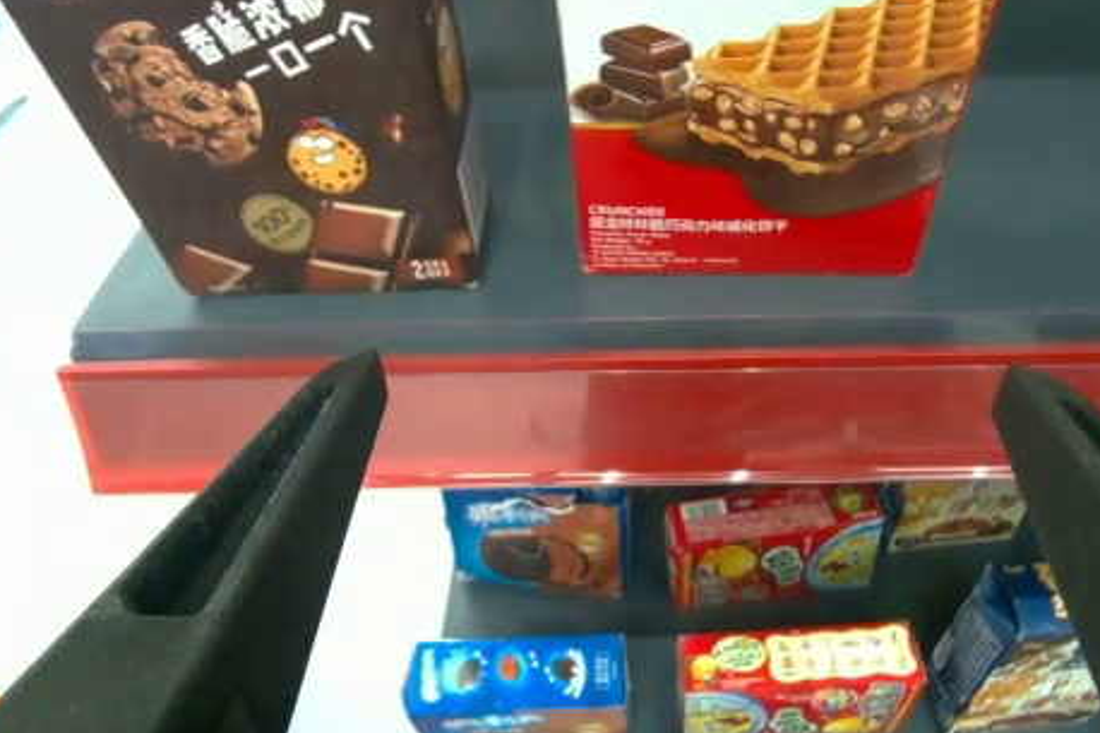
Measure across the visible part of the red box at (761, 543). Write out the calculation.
Actual span ≈ 14.2 cm
Opposite edges: (667, 552), (880, 534)
Span in pixels = √((880 - 667)² + (552 - 534)²) = 214 px
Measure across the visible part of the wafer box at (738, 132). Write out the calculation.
Actual span ≈ 9.0 cm
Opposite edges: (572, 132), (954, 132)
Span in pixels = 954 - 572 = 382 px
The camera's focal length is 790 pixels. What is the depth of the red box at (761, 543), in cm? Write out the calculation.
Distance = focal length × actual span / span in pixels = 790 × 14.2 / 214 = 52.4 cm
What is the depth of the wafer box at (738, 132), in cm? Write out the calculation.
Distance = focal length × actual span / span in pixels = 790 × 9.0 / 382 = 18.6 cm
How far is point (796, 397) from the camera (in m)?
0.21
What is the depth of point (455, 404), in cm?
21.1
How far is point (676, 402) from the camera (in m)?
0.21
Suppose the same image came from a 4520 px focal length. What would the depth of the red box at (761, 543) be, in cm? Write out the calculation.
Distance = focal length × actual span / span in pixels = 4520 × 14.2 / 214 = 299.9 cm
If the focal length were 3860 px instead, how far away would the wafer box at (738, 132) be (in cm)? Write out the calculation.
Distance = focal length × actual span / span in pixels = 3860 × 9.0 / 382 = 90.9 cm
